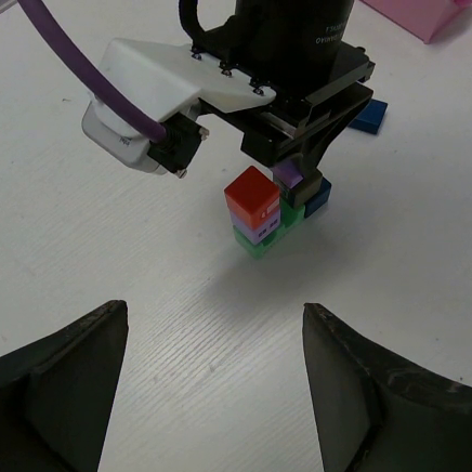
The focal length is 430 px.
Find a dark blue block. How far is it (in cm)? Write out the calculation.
Location: (369, 121)
Edges: (362, 131), (373, 99)
Size in the image = √((373 - 362)² + (131 - 99)²) = 34 px
True size ≈ 3.1 cm
Depth = focal length · true size / size in the image = 430 · 3.1 / 34 = 39.2 cm
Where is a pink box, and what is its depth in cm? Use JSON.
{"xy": [413, 18], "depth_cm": 43.1}
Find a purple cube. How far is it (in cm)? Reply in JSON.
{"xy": [256, 235], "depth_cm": 33.4}
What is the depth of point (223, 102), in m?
0.188
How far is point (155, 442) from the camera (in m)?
0.343
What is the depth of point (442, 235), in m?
0.374
